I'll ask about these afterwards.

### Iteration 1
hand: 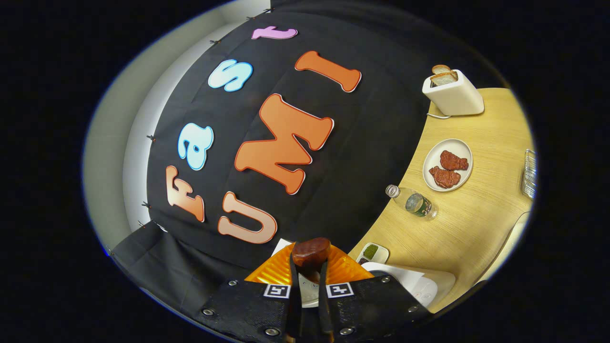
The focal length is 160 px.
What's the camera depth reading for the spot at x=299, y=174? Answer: The spot at x=299, y=174 sits about 61.9 centimeters away.

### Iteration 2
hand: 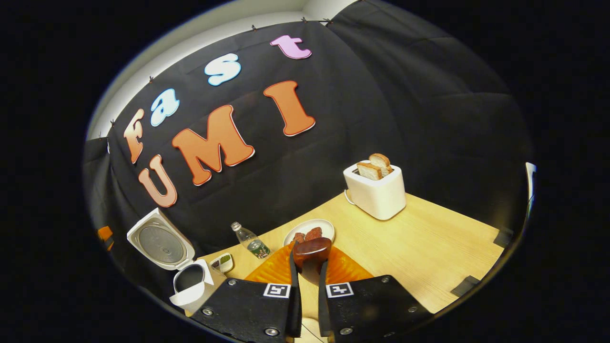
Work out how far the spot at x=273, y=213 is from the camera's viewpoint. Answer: The depth is 75.0 centimeters.

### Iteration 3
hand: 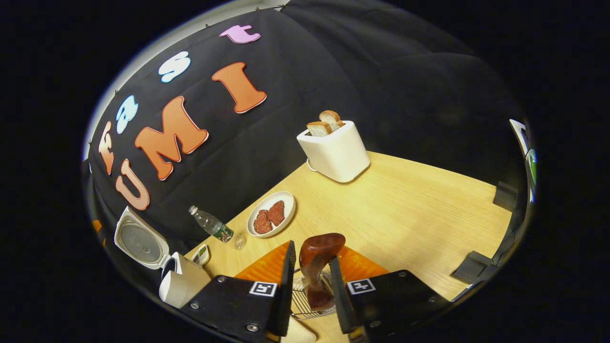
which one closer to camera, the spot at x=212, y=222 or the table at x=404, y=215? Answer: The table at x=404, y=215 is nearer the lens.
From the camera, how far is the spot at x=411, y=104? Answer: About 49.9 centimeters from the camera.
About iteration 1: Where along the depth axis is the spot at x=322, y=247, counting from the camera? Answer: Approximately 9.5 centimeters.
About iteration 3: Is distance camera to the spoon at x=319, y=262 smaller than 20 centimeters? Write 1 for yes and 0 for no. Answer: 1
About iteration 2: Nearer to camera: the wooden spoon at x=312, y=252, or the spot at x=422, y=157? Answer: Pretty sure it's the wooden spoon at x=312, y=252.
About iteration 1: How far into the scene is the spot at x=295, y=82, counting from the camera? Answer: Approximately 52.9 centimeters.
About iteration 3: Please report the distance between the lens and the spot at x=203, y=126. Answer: Around 53.0 centimeters.
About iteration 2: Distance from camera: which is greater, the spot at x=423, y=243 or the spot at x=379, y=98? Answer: The spot at x=379, y=98 is further away.
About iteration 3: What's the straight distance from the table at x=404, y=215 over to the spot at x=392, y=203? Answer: Straight line: 4.3 centimeters.
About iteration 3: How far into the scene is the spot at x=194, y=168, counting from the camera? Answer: 56.7 centimeters from the camera.
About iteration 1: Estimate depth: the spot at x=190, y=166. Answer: 59.0 centimeters from the camera.
